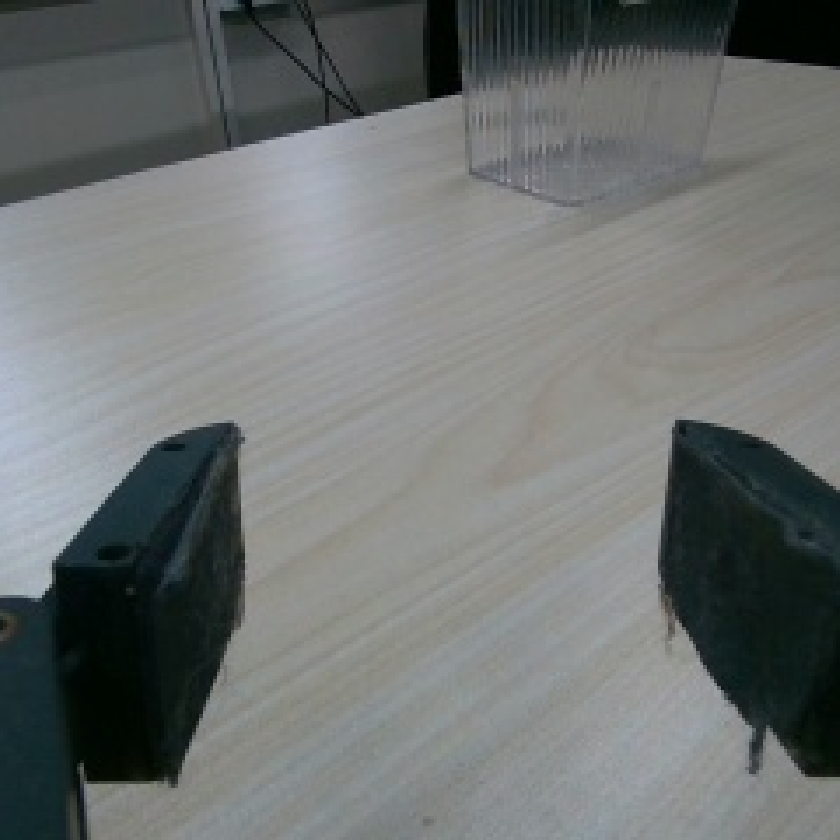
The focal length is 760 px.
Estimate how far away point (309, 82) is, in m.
1.578
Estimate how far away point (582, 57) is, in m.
0.312
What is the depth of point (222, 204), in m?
0.388
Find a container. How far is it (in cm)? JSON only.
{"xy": [589, 71], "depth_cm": 31.7}
